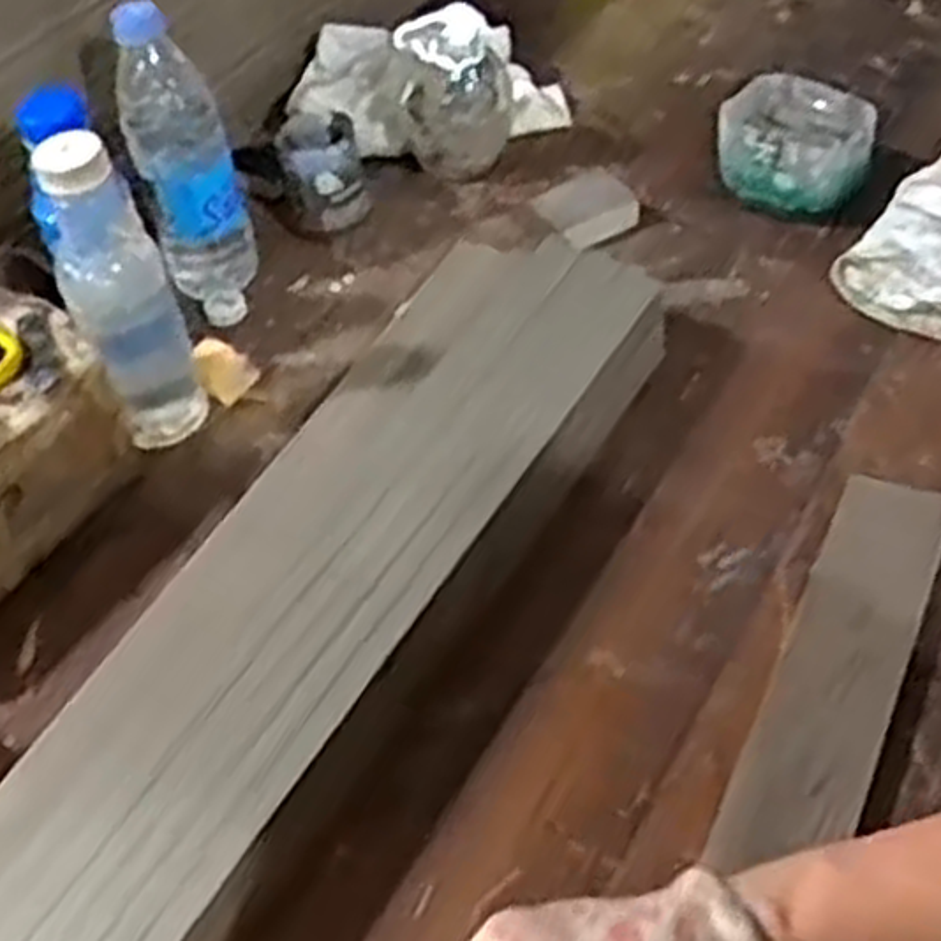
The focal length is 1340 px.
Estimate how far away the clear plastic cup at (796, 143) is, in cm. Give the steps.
Endpoints: (716, 143), (875, 143)
Physical size ≈ 11.0 cm
Size in pixels = 875 - 716 = 159 px
Depth = focal length · physical size / size in pixels = 1340 · 11.0 / 159 = 92.7 cm
